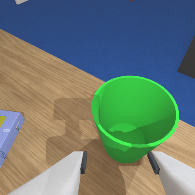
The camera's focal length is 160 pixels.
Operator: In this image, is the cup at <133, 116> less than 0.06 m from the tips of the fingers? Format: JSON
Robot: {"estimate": false}
